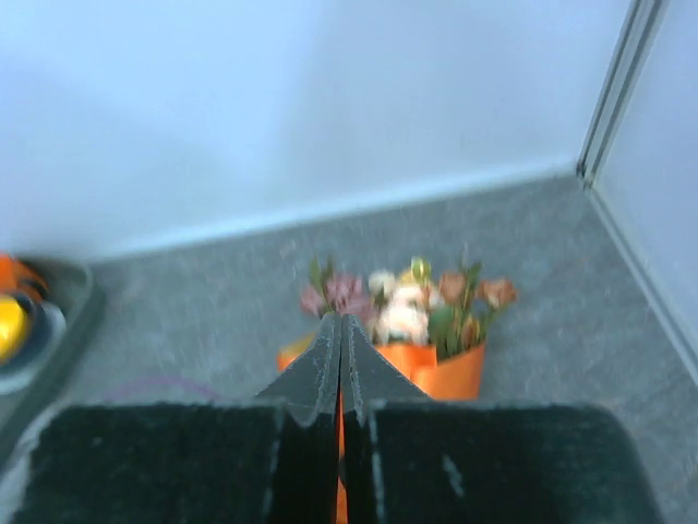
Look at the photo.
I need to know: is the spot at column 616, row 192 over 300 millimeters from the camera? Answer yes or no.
Yes

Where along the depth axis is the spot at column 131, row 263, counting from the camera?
778 millimeters

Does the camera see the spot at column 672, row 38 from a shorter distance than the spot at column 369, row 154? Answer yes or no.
Yes

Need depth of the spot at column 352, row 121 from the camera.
630 millimeters

